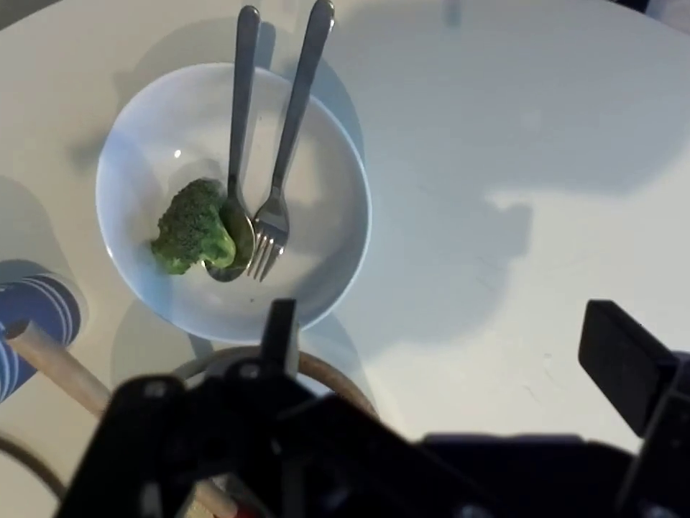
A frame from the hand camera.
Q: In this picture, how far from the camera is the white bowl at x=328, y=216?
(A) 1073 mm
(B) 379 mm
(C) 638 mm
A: (B) 379 mm
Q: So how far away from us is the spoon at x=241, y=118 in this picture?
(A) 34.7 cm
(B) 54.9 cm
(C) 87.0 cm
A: (A) 34.7 cm
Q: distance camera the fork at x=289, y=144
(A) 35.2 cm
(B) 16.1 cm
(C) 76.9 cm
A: (A) 35.2 cm
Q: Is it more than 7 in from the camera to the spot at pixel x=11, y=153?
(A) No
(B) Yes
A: (B) Yes
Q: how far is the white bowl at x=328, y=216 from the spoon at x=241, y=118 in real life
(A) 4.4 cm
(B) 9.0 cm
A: (B) 9.0 cm
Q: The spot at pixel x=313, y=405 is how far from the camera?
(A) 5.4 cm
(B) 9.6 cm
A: (B) 9.6 cm
